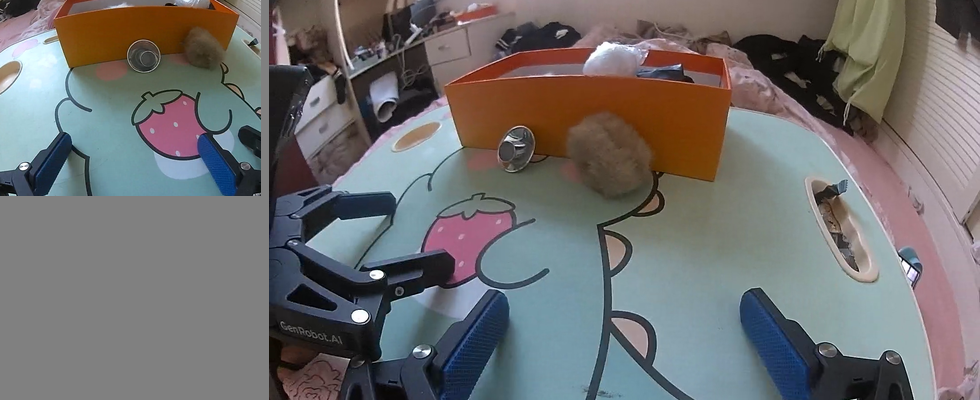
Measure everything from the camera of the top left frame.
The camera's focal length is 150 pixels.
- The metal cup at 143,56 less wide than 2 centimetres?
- No.
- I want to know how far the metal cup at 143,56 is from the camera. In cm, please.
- Approximately 17.0 centimetres.
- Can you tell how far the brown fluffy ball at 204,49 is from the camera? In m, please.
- Approximately 0.156 metres.
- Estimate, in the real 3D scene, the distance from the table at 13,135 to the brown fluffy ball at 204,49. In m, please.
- Approximately 0.238 metres.
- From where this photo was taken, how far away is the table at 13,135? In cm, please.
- Approximately 11.6 centimetres.
